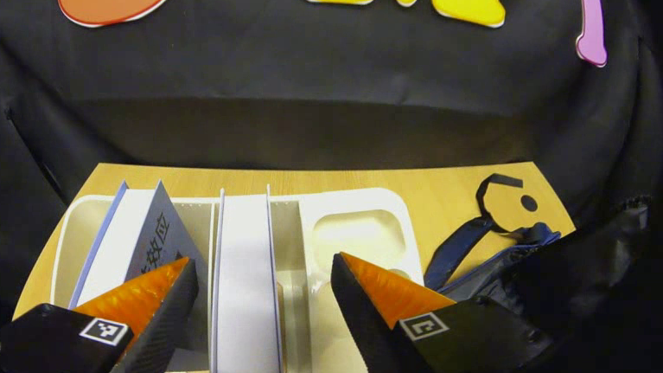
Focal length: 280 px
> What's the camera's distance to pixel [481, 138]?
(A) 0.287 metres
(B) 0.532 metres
B
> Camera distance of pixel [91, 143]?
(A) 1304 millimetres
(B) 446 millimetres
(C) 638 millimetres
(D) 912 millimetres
B
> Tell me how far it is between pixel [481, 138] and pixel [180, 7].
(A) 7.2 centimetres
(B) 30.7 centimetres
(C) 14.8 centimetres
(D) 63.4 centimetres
D
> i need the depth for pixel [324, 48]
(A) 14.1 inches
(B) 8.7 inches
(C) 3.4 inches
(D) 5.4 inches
A
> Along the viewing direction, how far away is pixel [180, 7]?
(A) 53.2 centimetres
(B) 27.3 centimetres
B
